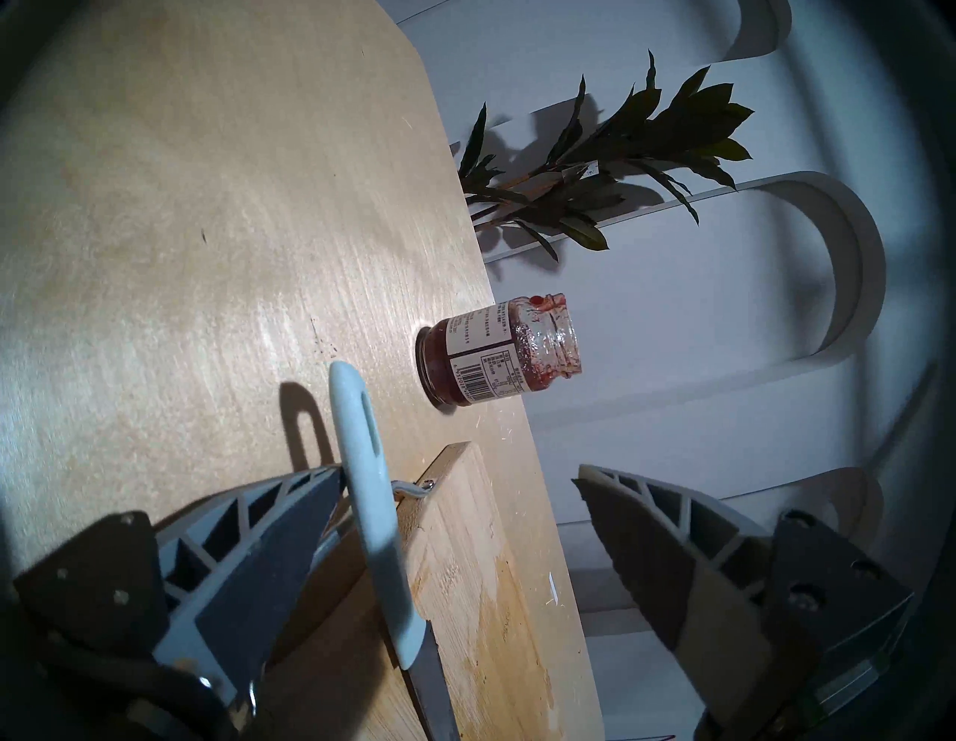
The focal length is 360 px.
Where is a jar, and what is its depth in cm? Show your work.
Pixel: (499, 351)
Endpoints: (484, 308), (508, 395)
Size in pixels = √((508 - 484)² + (395 - 308)²) = 90 px
Real size ≈ 5.3 cm
Distance from the camera = focal length · real size / size in pixels = 360 · 5.3 / 90 = 21.2 cm
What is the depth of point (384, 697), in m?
0.10
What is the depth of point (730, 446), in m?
1.44
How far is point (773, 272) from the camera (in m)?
1.41
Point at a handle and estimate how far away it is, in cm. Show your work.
Pixel: (360, 443)
Endpoints: (355, 519), (395, 509)
Size in pixels = √((395 - 355)² + (519 - 509)²) = 41 px
Real size ≈ 1.1 cm
Distance from the camera = focal length · real size / size in pixels = 360 · 1.1 / 41 = 9.7 cm
